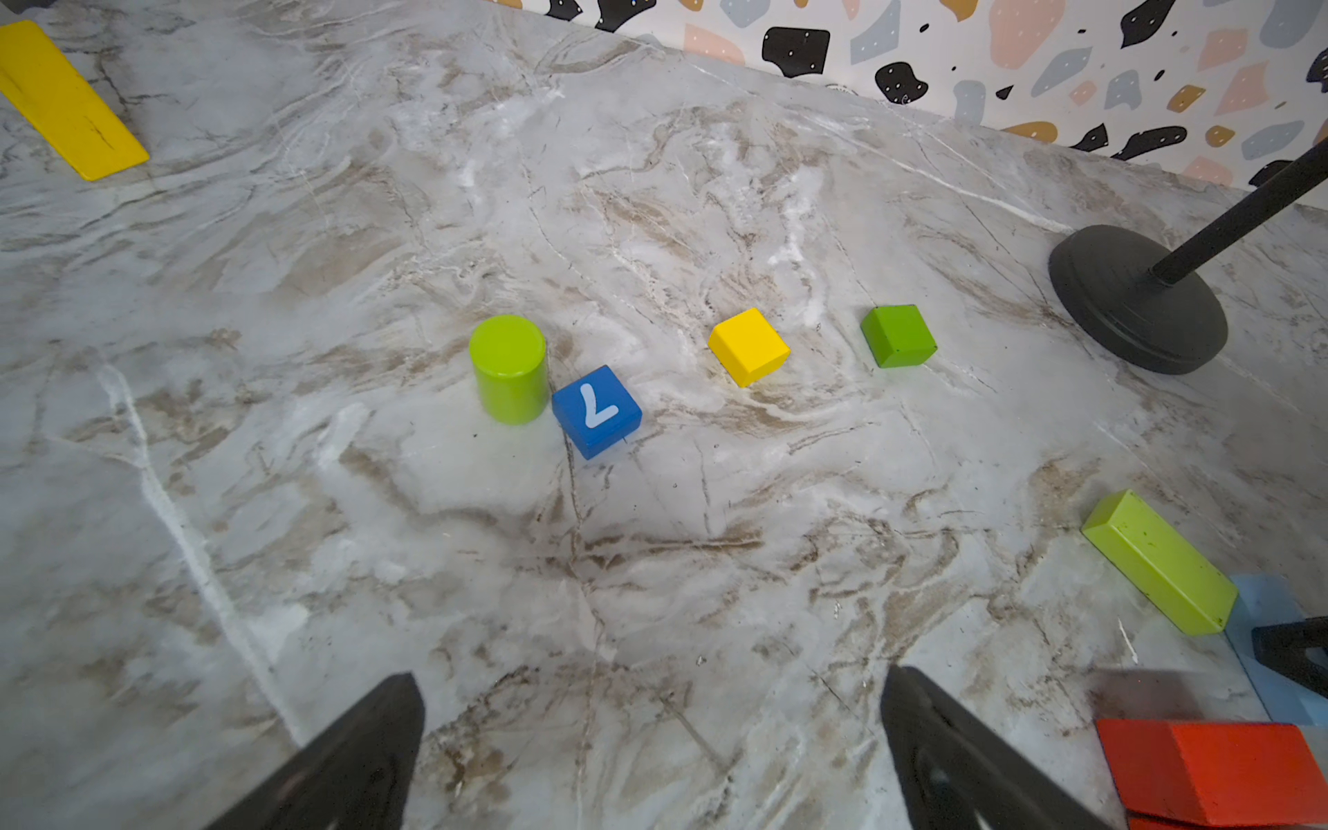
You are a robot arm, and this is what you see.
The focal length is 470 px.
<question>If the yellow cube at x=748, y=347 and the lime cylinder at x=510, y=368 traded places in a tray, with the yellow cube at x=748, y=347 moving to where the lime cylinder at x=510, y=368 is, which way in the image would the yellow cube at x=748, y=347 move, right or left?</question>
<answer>left</answer>
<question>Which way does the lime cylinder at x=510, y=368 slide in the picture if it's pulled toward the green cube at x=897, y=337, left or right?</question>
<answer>right</answer>
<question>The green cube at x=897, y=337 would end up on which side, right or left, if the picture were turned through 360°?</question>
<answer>right</answer>
